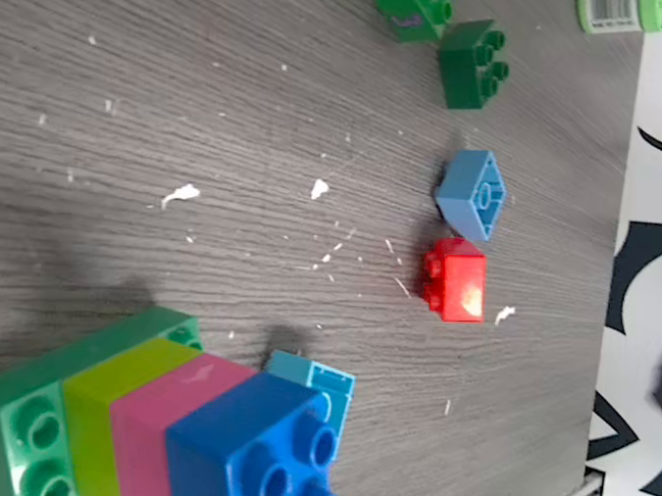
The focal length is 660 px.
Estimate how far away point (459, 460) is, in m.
0.410
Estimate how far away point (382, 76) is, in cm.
29.4
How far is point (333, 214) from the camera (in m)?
0.275
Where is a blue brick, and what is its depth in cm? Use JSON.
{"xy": [251, 452], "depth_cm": 13.2}
